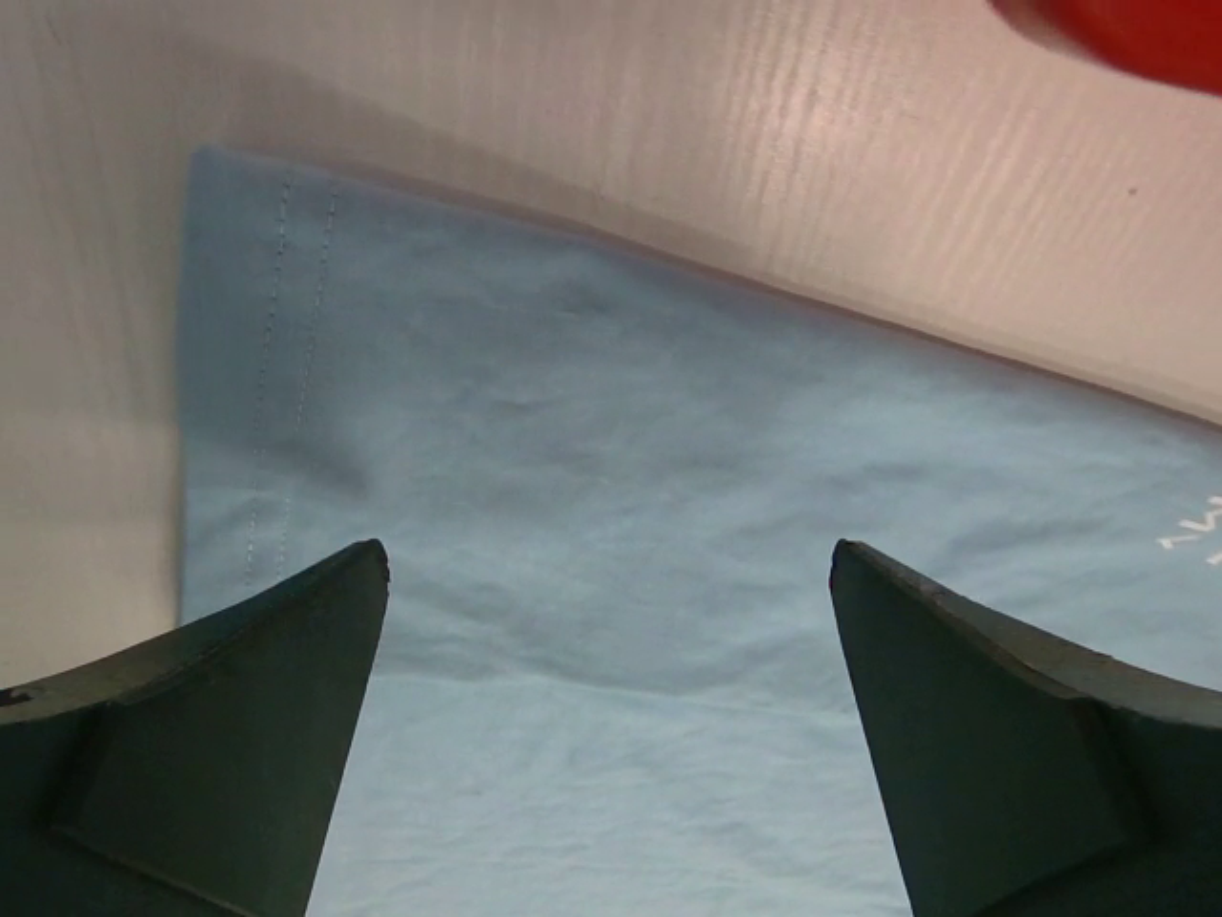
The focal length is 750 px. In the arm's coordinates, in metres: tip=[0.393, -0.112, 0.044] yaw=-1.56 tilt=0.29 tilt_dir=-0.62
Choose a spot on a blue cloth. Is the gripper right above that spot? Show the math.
Blue cloth: at (608, 453)
Spot straight below the gripper: (578, 469)
Offset right in the picture: about 0.007 m
Offset up in the picture: about 0.003 m
Picture right, in the arm's axes = (cos(yaw), sin(yaw)) = (cos(-1.56), sin(-1.56)) = (0.011, -1.000)
Picture up, in the arm's axes = (-sin(yaw), cos(yaw)) = (1.000, 0.011)
Move = offset right * picture right + offset up * picture up = 0.007 * (0.011, -1.000) + 0.003 * (1.000, 0.011) = (0.003, -0.007) m
New position = tip + move = (0.393, -0.112) + (0.003, -0.007) = (0.396, -0.119) m
Length of the move = sqrt(0.003^2 + (-0.007)^2) = 0.008 m
Lined up (within 0.02 m)? 0.008 < 0.02, so yes
